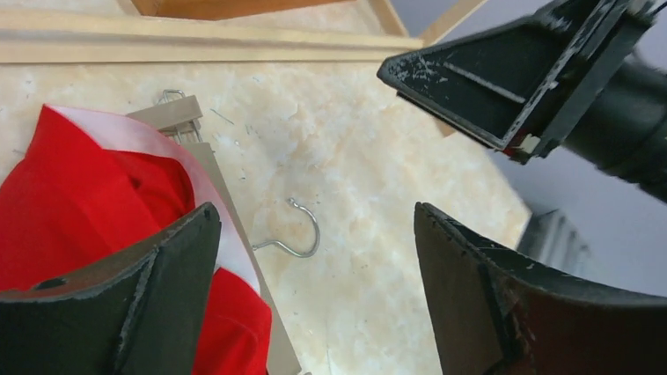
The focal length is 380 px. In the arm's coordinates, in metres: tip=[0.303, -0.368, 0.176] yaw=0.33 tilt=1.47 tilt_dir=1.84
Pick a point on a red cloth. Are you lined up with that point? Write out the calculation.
Red cloth: at (89, 198)
Where the gripper would land if lowered vertically: (226, 283)
Gap right in the picture ≈ -0.085 m
Gap up in the picture ≈ 0.032 m
Picture right, in the arm's axes = (cos(yaw), sin(yaw)) = (cos(0.33), sin(0.33)) = (0.946, 0.324)
Picture up, in the arm's axes = (-sin(yaw), cos(yaw)) = (-0.324, 0.946)
Move = gap right × picture right + gap up × picture up = -0.085 × (0.946, 0.324) + 0.032 × (-0.324, 0.946) = (-0.091, 0.003) m
New position = tip + move = (0.303, -0.368) + (-0.091, 0.003) = (0.212, -0.365) m
Length of the move = √((-0.091)² + 0.003²) = 0.091 m
Lined up (within 0.02 m)? 0.091 ≥ 0.02, so no
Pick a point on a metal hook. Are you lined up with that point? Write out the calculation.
Metal hook: at (278, 243)
Where the gripper would land if lowered vertically: (226, 283)
Gap right in the picture ≈ 0.055 m
Gap up in the picture ≈ 0.054 m
Picture right, in the arm's axes = (cos(yaw), sin(yaw)) = (cos(0.33), sin(0.33)) = (0.946, 0.324)
Picture up, in the arm's axes = (-sin(yaw), cos(yaw)) = (-0.324, 0.946)
Move = gap right × picture right + gap up × picture up = 0.055 × (0.946, 0.324) + 0.054 × (-0.324, 0.946) = (0.035, 0.069) m
New position = tip + move = (0.303, -0.368) + (0.035, 0.069) = (0.338, -0.299) m
Length of the move = √(0.035² + 0.069²) = 0.077 m
Lined up (within 0.02 m)? 0.077 ≥ 0.02, so no
